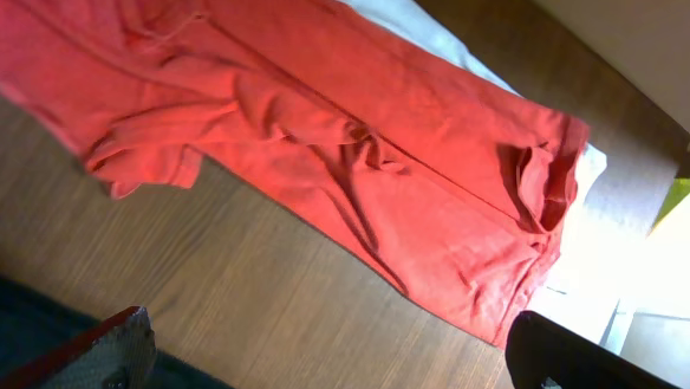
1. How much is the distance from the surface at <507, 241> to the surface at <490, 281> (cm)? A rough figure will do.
~4 cm.
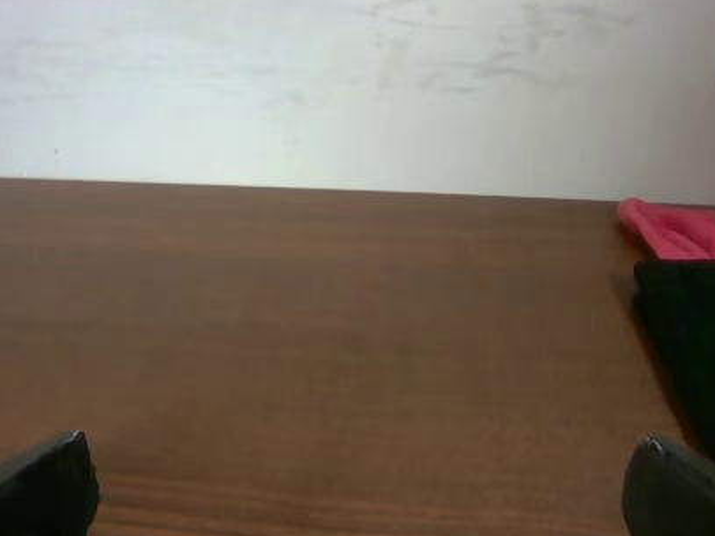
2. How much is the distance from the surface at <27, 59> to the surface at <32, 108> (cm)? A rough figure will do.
~5 cm.
